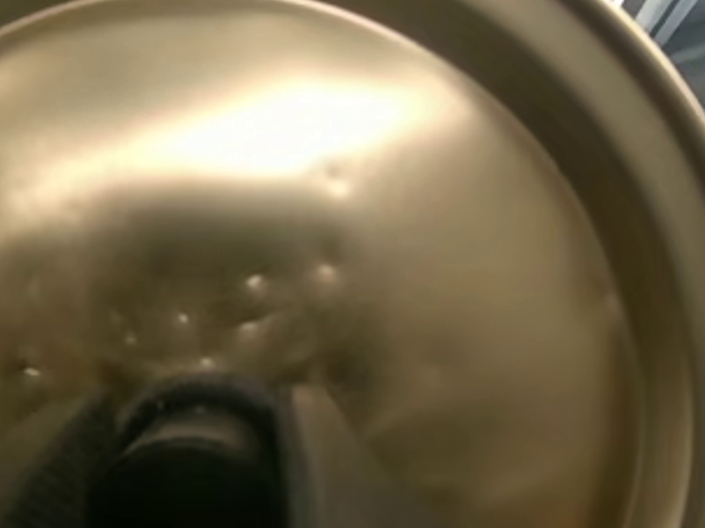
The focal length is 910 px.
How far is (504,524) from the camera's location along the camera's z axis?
14.5cm

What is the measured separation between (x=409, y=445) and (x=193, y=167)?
0.06 metres

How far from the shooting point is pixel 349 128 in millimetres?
137

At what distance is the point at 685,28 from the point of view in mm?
4703

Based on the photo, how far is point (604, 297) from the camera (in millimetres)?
144

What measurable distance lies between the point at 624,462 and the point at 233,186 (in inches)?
2.97

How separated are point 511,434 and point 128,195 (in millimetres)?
70

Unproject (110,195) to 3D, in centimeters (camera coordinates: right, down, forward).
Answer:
(-3.6, -1.0, 13.4)

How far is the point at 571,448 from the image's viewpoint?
145 mm

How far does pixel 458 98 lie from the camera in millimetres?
140

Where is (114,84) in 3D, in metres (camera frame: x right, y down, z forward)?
(-0.036, -0.027, 0.134)

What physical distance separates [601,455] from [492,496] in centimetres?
1.8

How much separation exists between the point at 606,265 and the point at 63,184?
0.277 ft

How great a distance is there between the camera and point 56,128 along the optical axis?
0.437 feet

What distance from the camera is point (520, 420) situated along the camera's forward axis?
0.473ft

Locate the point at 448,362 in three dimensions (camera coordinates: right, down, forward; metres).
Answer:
(0.015, 0.015, 0.142)

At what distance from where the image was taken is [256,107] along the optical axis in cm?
13.6
